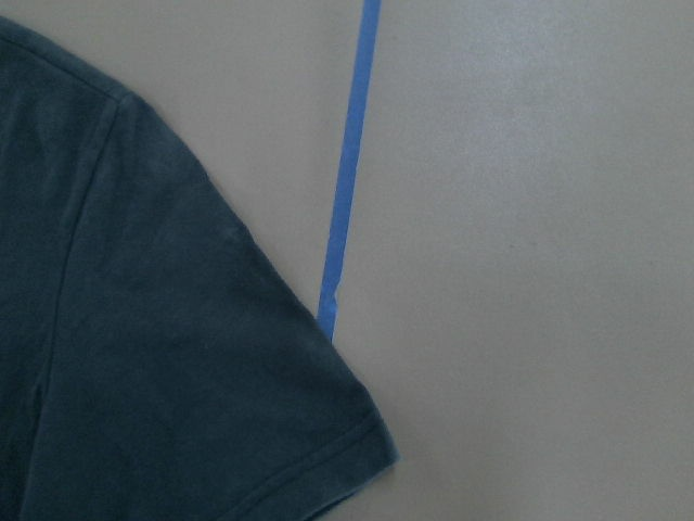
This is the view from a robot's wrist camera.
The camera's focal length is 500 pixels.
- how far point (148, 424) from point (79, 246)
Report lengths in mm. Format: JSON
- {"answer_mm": 107}
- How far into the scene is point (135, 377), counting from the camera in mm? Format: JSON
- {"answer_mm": 270}
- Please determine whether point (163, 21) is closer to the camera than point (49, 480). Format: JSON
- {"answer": false}
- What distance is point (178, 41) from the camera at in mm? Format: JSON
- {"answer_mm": 301}
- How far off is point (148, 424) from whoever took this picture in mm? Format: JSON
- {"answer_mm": 265}
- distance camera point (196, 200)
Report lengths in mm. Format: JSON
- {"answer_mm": 281}
